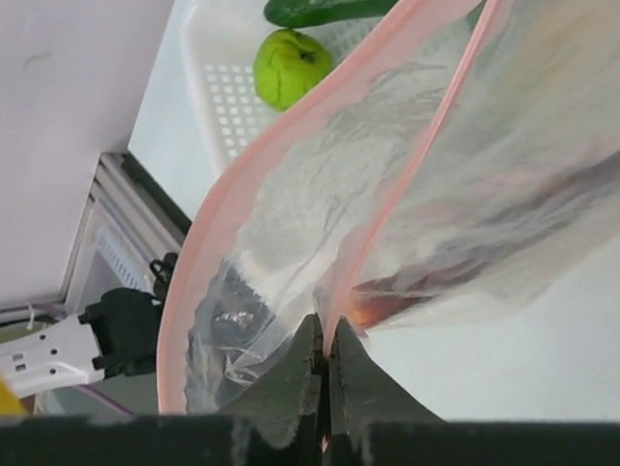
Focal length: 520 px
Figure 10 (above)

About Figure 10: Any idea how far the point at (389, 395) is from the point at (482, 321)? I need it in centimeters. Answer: ~34.9 cm
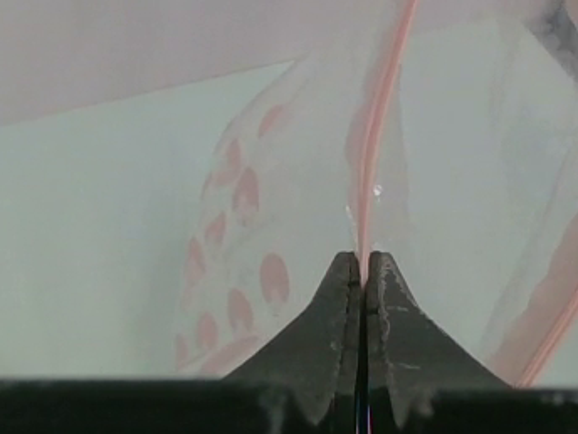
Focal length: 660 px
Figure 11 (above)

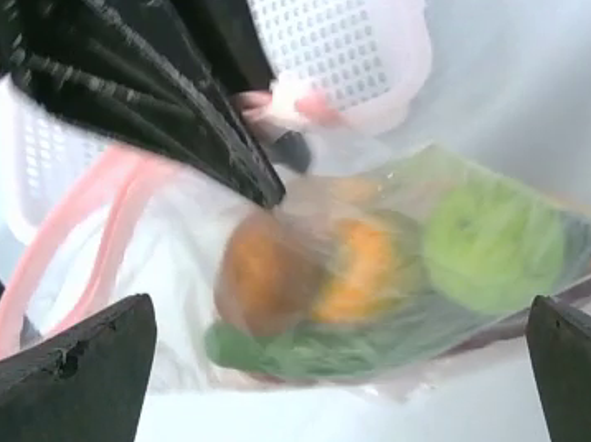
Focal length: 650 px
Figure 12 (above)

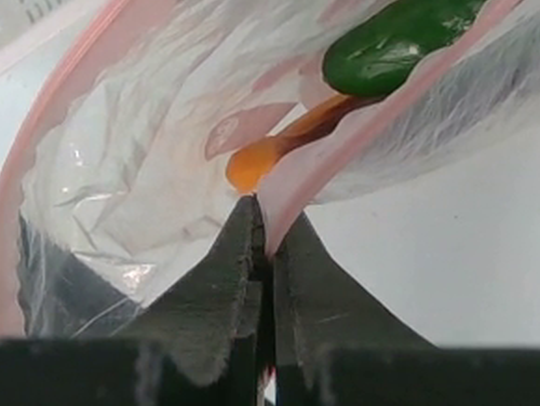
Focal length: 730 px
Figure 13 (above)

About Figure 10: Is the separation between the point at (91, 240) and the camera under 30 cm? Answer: No
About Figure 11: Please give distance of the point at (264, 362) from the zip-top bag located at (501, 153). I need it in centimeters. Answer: ~51.9 cm
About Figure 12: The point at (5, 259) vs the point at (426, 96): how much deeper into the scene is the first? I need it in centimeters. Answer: ~14.5 cm
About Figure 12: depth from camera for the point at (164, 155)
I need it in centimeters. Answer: ~21.6 cm
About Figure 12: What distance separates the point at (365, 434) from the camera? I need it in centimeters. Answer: ~46.1 cm
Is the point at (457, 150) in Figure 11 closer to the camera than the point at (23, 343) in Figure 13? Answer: No
